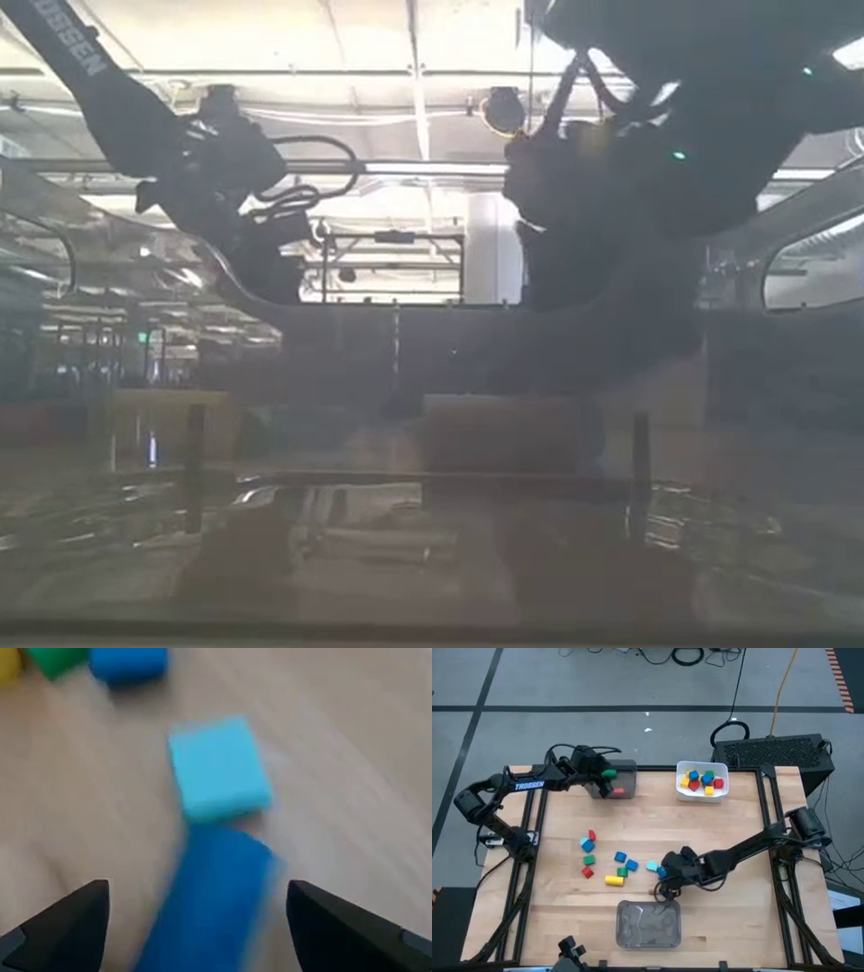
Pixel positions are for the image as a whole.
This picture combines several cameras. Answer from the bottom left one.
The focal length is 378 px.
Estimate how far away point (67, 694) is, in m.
0.170
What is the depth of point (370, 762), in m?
0.137
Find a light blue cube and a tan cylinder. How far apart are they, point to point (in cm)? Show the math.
Light blue cube: pixel (220, 766), depth ≈ 12.7 cm
Tan cylinder: pixel (4, 884), depth ≈ 11.9 cm
Difference across the image ≈ 8.0 cm
Depth difference = 12.7 - 11.9 = 0.8 cm
Total distance = sqrt(difference across the image^2 + depth difference^2) = sqrt(8.0^2 + 0.8^2) = 8.0 cm
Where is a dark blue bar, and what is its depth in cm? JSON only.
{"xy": [194, 925], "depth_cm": 11.1}
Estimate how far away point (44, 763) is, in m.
0.161
